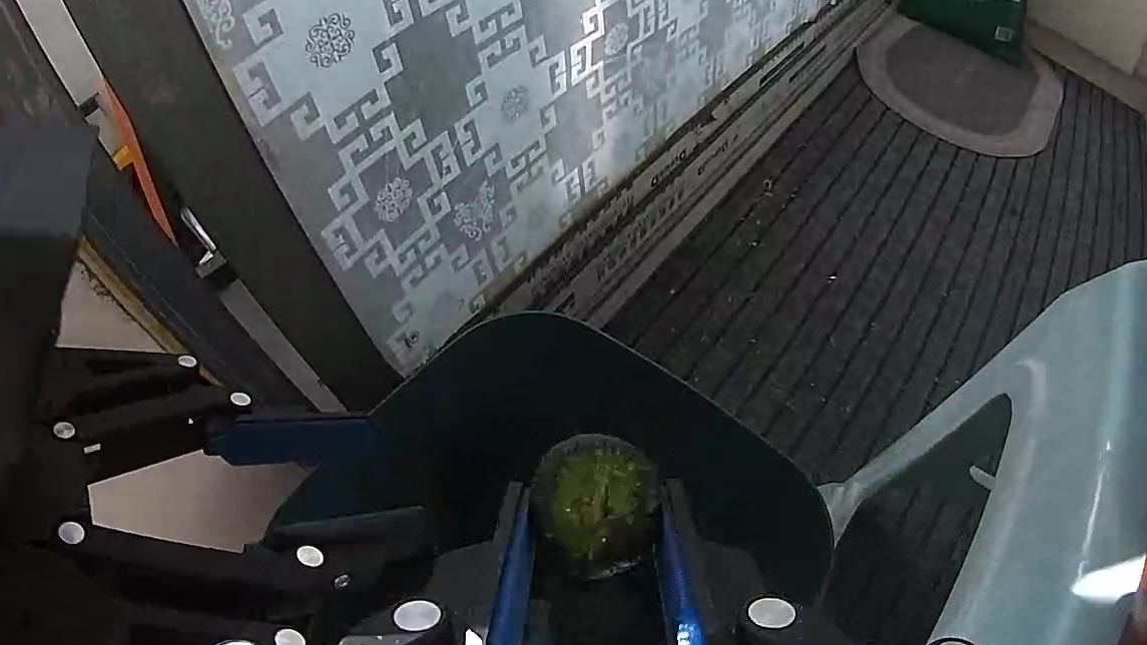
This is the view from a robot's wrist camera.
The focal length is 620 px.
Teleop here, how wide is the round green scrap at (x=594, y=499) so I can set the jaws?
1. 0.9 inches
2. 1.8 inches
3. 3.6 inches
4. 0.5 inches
1

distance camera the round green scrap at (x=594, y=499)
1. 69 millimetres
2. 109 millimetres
2

